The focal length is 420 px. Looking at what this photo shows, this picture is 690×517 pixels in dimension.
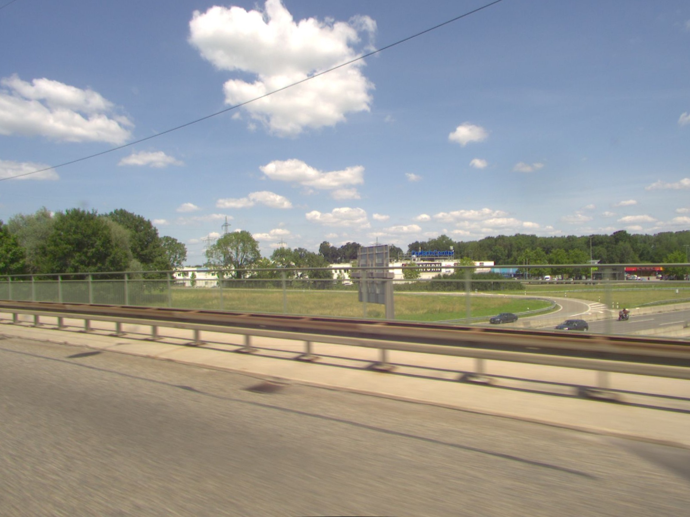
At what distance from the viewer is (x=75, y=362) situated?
7026 millimetres

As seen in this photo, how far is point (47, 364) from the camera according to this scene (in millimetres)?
6935

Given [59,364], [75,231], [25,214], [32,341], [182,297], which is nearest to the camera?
[59,364]

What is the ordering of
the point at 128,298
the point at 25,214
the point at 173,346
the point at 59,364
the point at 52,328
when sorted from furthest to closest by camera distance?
the point at 25,214 > the point at 128,298 > the point at 52,328 > the point at 173,346 > the point at 59,364

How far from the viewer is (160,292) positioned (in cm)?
1409

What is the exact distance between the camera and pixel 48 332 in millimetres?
10055

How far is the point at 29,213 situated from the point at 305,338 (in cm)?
8757

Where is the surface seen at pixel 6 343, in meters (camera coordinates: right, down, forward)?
(-7.37, 1.78, 9.16)

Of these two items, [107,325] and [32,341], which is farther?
[107,325]

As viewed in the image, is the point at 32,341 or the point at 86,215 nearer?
the point at 32,341

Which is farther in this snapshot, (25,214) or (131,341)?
(25,214)

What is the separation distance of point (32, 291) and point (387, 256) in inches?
835

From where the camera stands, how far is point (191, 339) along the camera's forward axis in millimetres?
8703

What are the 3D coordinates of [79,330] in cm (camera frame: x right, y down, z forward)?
(-647, 169, 1025)

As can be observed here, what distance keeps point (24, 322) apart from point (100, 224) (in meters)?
62.8

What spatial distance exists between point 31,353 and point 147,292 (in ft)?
21.1

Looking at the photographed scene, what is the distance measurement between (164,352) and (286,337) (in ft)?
8.53

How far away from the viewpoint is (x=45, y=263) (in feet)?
206

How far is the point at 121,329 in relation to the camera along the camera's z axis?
9518 mm

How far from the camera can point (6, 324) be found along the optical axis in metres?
12.8

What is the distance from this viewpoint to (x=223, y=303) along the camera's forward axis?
1245 cm

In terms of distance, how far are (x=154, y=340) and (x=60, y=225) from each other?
67.2 meters

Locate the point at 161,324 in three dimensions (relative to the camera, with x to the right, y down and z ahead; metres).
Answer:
(-3.51, 1.21, 8.03)
